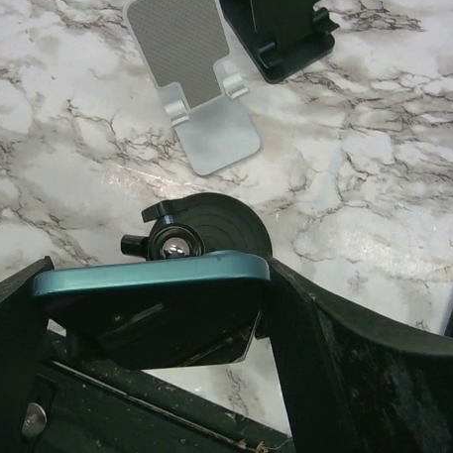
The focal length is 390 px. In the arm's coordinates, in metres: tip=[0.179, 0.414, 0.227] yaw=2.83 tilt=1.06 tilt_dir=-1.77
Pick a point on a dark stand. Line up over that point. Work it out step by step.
Dark stand: at (272, 15)
Spot straight below the gripper: (156, 269)
Error right in the picture ≈ 0.061 m
Error up in the picture ≈ 0.208 m
Picture right, in the arm's axes = (cos(yaw), sin(yaw)) = (cos(2.83), sin(2.83)) = (-0.952, 0.307)
Picture up, in the arm's axes = (-sin(yaw), cos(yaw)) = (-0.307, -0.952)
Move = error right × picture right + error up × picture up = 0.061 × (-0.952, 0.307) + 0.208 × (-0.307, -0.952) = (-0.122, -0.179) m
Target = tip + move = (0.179, 0.414) + (-0.122, -0.179) = (0.057, 0.235) m
Length of the move = √((-0.122)² + (-0.179)²) = 0.217 m
Lined up already (within 0.02 m)? 0.217 ≥ 0.02, so no
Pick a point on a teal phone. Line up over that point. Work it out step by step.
Teal phone: at (170, 312)
Spot straight below the gripper: (156, 269)
Error right in the picture ≈ 0.011 m
Error up in the picture ≈ -0.014 m
Picture right, in the arm's axes = (cos(yaw), sin(yaw)) = (cos(2.83), sin(2.83)) = (-0.952, 0.307)
Picture up, in the arm's axes = (-sin(yaw), cos(yaw)) = (-0.307, -0.952)
Move = error right × picture right + error up × picture up = 0.011 × (-0.952, 0.307) + (-0.014) × (-0.307, -0.952) = (-0.006, 0.017) m
Target = tip + move = (0.179, 0.414) + (-0.006, 0.017) = (0.173, 0.431) m
Length of the move = √((-0.006)² + 0.017²) = 0.018 m
Lined up already (within 0.02 m)? 0.018 < 0.02, so yes
